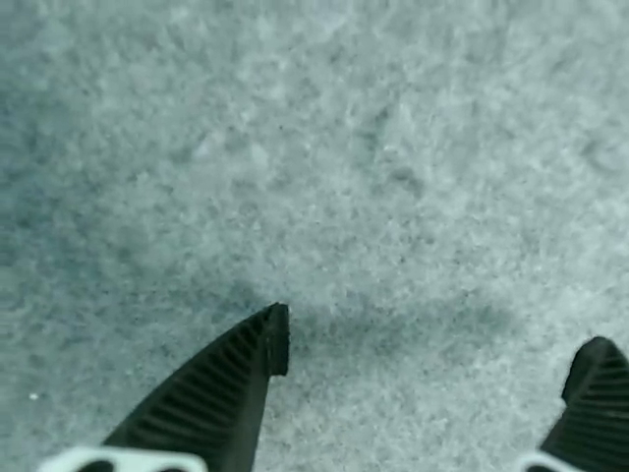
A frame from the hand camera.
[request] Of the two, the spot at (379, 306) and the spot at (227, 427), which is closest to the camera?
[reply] The spot at (227, 427)
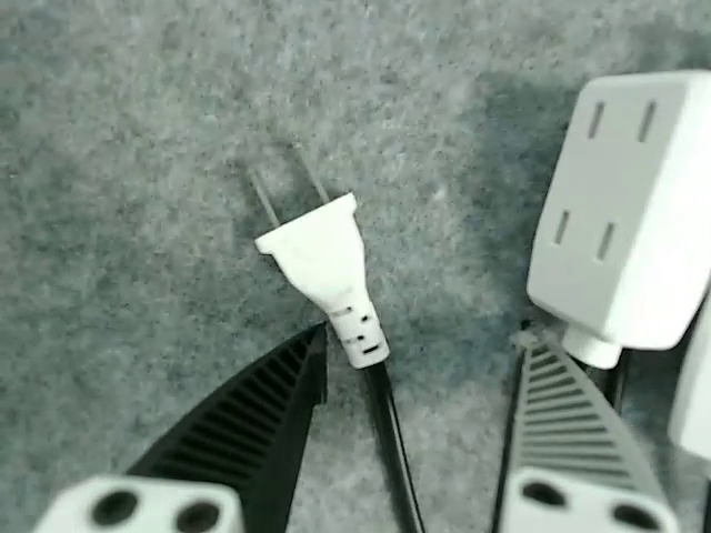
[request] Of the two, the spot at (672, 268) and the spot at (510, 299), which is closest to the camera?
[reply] The spot at (672, 268)
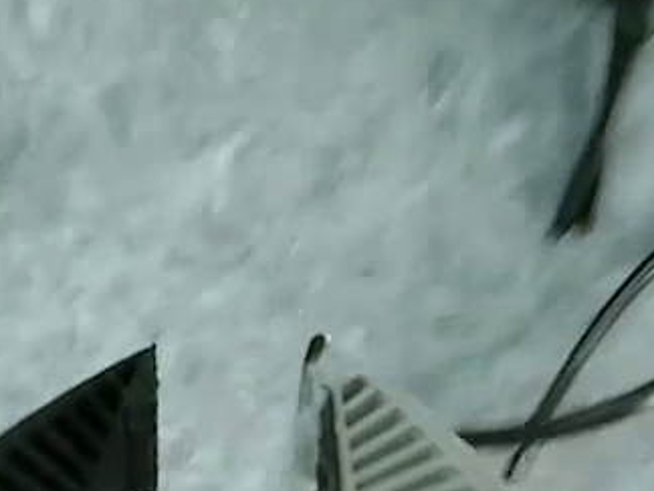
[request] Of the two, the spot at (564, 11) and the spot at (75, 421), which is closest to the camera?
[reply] The spot at (75, 421)
